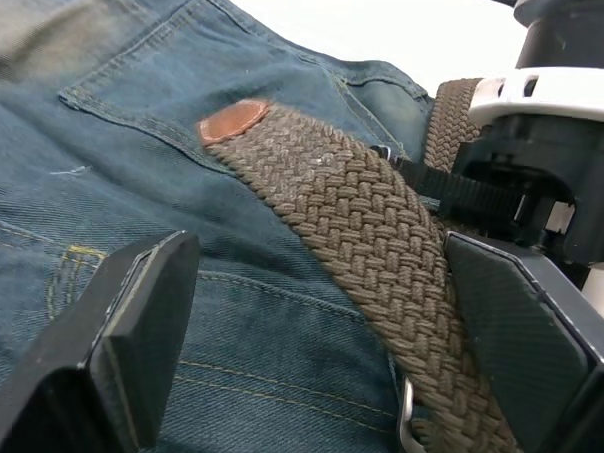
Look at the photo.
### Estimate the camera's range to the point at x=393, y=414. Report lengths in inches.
Depth: 5.8in.

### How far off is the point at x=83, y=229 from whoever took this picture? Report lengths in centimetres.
It's 16.4cm away.

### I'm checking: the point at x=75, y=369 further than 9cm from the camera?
no

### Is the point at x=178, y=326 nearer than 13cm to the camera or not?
yes

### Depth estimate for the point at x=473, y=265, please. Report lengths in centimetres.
8.5cm or so.

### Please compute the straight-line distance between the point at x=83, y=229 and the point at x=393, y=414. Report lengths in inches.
It's about 5.7in.

